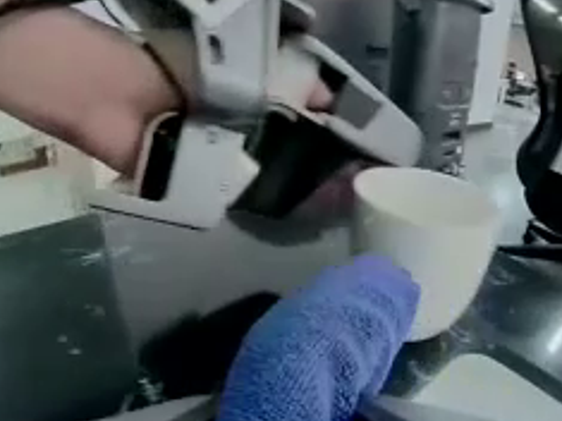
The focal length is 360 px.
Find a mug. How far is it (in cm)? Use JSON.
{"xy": [422, 242], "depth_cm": 16.8}
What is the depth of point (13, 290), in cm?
20.4
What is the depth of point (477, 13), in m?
1.47
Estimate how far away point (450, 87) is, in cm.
155.3
